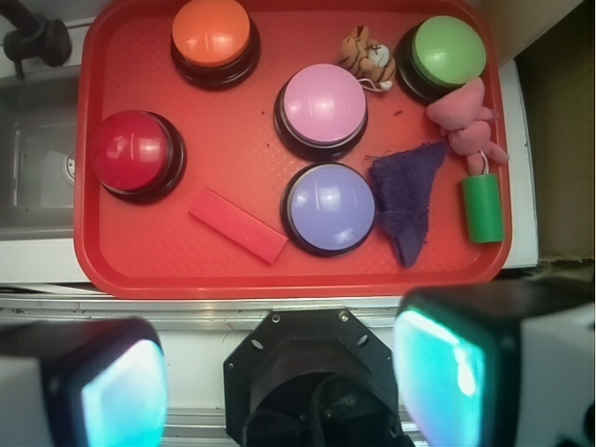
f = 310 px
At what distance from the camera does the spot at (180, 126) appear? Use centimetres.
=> 28.8 cm
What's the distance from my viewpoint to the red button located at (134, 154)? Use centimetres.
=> 25.5 cm
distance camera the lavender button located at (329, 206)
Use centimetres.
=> 26.0 cm
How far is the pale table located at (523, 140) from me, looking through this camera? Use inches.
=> 11.4 in
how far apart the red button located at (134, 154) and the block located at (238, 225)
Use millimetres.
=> 107 mm
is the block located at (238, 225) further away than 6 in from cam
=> yep
